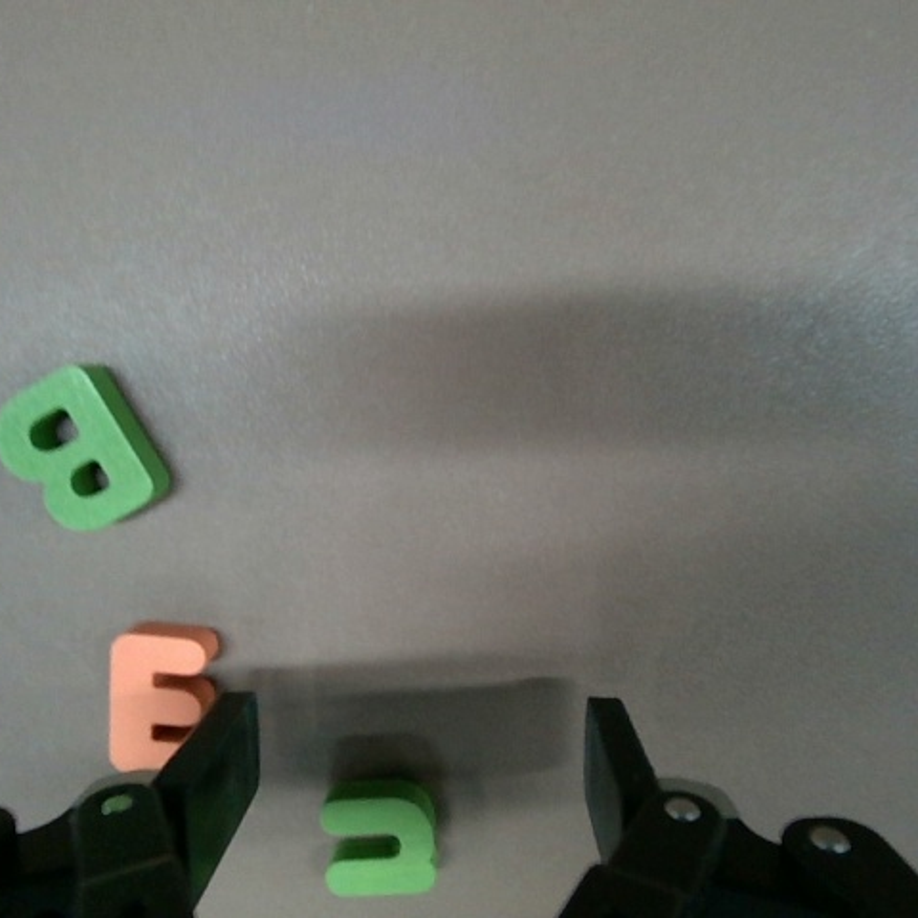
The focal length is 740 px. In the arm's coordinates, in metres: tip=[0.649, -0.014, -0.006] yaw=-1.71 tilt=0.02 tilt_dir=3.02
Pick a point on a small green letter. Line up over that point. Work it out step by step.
Small green letter: pixel (379, 838)
Going straight down, the gripper lands at: (420, 747)
Gap right in the picture ≈ -0.010 m
Gap up in the picture ≈ -0.022 m
Picture right, in the arm's axes = (cos(yaw), sin(yaw)) = (cos(-1.71), sin(-1.71)) = (-0.139, -0.990)
Picture up, in the arm's axes = (-sin(yaw), cos(yaw)) = (0.990, -0.139)
Move = gap right · picture right + gap up · picture up = -0.010 · (-0.139, -0.990) + (-0.022) · (0.990, -0.139) = (-0.020, 0.013) m
New position = tip + move = (0.649, -0.014) + (-0.020, 0.013) = (0.629, -0.001) m
Distance to move = √((-0.020)² + 0.013²) = 0.024 m
Lined up already (within 0.02 m)? 0.024 ≥ 0.02, so no
